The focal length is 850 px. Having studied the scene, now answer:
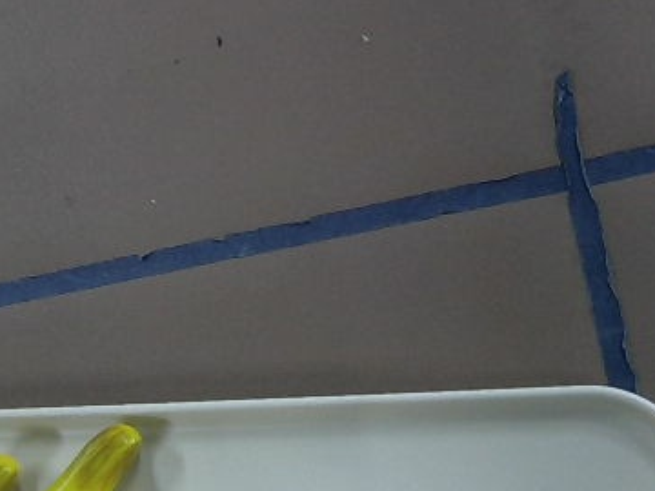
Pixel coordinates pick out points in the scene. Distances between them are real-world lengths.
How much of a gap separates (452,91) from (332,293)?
0.287ft

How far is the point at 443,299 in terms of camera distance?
0.299 meters

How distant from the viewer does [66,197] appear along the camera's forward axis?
0.347m

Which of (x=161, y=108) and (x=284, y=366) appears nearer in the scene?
(x=284, y=366)

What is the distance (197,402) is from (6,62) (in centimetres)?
17.2

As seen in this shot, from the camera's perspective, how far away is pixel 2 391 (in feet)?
1.099

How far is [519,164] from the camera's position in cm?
30.3

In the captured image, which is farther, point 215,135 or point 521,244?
point 215,135

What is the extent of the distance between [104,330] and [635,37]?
0.742 feet

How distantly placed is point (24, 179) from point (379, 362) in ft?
0.551

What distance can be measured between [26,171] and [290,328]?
0.133 meters

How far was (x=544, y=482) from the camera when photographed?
27.4 cm

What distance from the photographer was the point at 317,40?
1.096ft

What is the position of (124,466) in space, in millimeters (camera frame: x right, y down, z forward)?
(-72, 79, 304)

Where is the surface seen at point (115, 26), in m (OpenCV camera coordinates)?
(-0.088, -0.092, 0.360)

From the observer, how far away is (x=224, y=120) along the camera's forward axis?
1.105 ft

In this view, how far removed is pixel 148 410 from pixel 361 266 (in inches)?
3.66

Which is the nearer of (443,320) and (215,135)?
(443,320)

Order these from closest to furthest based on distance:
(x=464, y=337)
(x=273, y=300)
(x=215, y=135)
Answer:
(x=464, y=337) → (x=273, y=300) → (x=215, y=135)

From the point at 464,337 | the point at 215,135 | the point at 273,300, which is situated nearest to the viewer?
the point at 464,337

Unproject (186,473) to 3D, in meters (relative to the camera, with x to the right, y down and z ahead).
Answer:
(-0.051, 0.083, 0.307)

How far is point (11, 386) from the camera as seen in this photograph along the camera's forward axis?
334 mm

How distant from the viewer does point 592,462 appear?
0.271m
